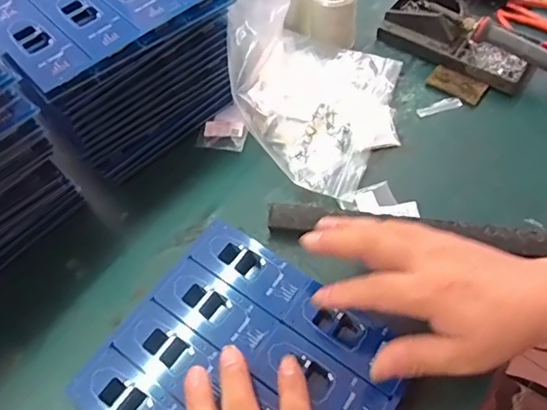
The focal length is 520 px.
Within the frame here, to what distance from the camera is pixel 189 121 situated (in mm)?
499

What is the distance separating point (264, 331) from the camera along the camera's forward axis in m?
0.38

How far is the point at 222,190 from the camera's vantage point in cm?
47.7

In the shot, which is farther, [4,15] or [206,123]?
[206,123]

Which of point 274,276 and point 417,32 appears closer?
point 274,276

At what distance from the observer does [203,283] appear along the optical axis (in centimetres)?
40.6

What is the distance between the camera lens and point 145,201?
47.5cm

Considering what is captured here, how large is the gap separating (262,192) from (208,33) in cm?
15.0

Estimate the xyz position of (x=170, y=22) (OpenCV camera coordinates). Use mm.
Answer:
(-80, -144, 402)

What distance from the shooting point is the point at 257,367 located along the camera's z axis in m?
0.37

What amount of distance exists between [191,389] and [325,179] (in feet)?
0.68

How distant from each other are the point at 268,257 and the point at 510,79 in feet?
1.03

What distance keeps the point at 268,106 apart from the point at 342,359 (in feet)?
0.80

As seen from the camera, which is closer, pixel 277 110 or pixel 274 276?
pixel 274 276

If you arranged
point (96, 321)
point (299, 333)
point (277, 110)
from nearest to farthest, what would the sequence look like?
point (299, 333), point (96, 321), point (277, 110)

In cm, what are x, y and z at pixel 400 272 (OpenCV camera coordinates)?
(8.2, 4.2, 33.0)

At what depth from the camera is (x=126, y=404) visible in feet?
1.21

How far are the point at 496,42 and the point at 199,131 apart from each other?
0.31m

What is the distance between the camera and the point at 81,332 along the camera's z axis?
0.42m

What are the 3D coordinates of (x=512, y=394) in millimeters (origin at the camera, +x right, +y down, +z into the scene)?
(240, 187, 514)

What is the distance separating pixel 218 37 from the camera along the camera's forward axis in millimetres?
462

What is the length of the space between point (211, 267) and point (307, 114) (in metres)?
0.17

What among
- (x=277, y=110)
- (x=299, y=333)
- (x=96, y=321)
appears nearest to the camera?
(x=299, y=333)
